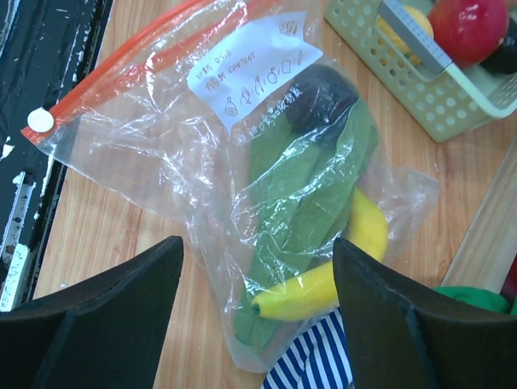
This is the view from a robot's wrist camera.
Between the eggplant near (510, 57) and the pale green basket near (454, 102), which sits farther from the robot's fingertips?
eggplant
Please identify whether the glossy red fruit near (471, 27) or the striped cloth near (311, 378) is closer to the gripper's fingertips.
striped cloth
